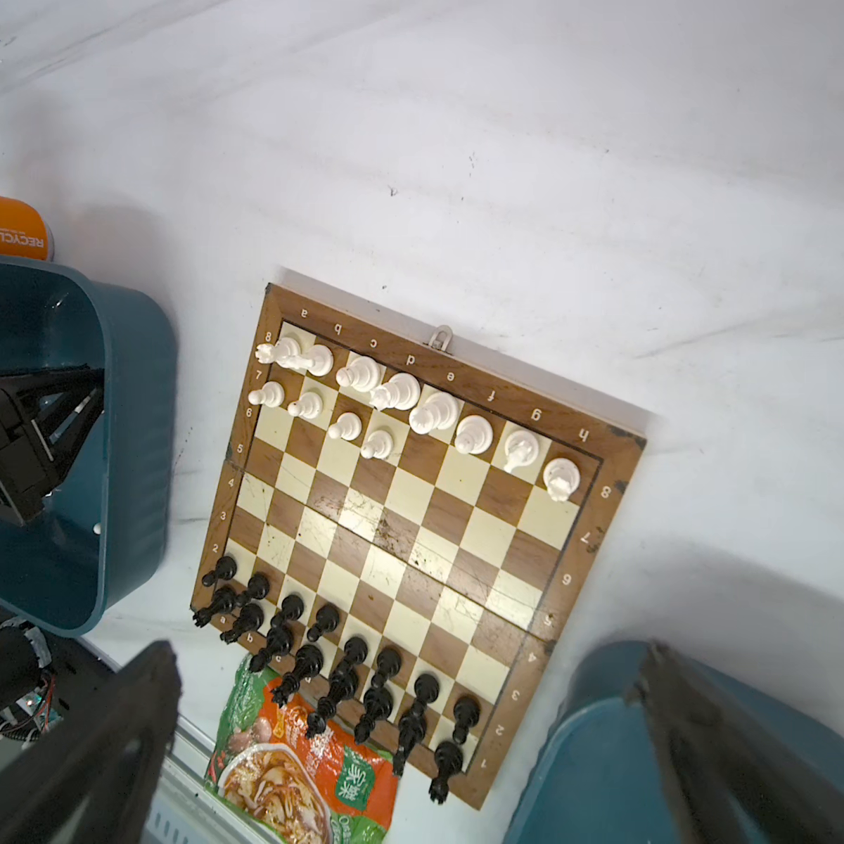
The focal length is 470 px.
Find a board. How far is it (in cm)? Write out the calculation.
Location: (438, 543)
Endpoints: (224, 462), (568, 614)
Span in the image = sqrt((568 - 224)**2 + (614 - 462)**2) = 376 px
Actual span ~ 23.8 cm
Depth = focal length * actual span / span in the image = 470 * 23.8 / 376 = 29.8 cm
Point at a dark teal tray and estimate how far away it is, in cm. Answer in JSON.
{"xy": [39, 318], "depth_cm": 39.3}
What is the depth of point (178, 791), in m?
0.411
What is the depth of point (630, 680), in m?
0.217
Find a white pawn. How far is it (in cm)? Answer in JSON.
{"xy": [344, 429], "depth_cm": 28.7}
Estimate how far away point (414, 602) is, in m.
0.291
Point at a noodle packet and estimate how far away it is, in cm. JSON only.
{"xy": [316, 786], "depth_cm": 33.8}
